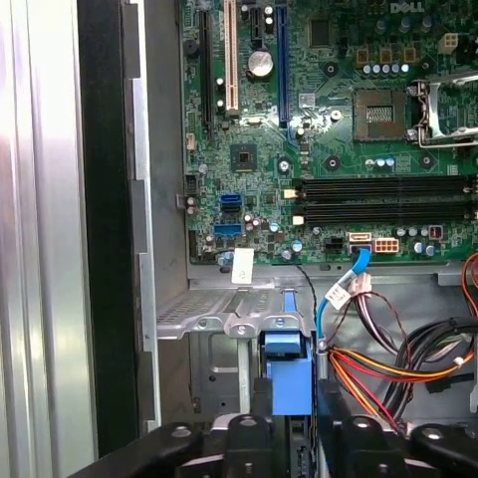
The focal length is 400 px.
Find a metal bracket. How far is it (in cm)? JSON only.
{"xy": [425, 90], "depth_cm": 30.6}
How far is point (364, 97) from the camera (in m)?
0.31
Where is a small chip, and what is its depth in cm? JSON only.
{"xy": [320, 27], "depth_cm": 31.2}
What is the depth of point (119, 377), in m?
0.17
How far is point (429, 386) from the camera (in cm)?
33.5
